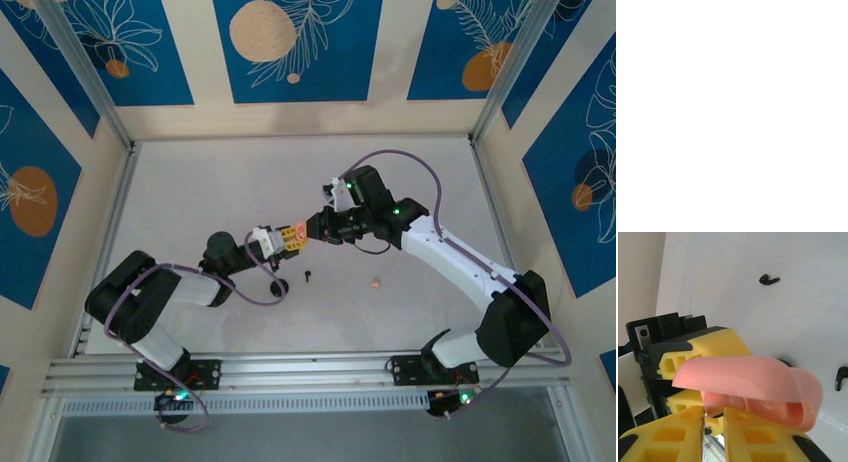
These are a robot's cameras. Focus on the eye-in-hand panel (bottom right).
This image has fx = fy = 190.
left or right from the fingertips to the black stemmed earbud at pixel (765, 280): Right
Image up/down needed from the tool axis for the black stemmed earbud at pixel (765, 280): Up
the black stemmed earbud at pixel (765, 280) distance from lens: 30 centimeters
